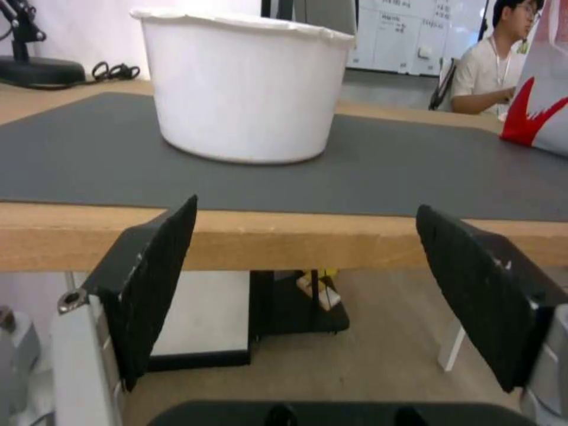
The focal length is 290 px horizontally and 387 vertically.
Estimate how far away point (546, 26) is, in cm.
46.1
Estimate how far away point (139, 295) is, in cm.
8.6
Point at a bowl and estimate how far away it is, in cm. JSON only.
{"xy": [242, 89], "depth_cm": 24.9}
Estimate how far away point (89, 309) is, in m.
0.074
